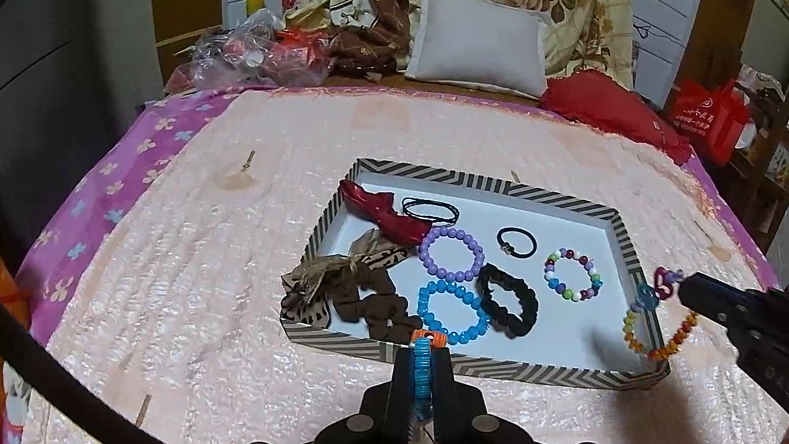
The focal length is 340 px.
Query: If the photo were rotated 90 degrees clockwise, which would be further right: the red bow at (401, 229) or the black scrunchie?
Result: The red bow
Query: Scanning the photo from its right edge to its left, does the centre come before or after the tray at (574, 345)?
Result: After
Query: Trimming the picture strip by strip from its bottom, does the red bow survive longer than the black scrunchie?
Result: Yes
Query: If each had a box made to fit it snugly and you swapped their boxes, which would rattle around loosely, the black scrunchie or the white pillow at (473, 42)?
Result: The black scrunchie
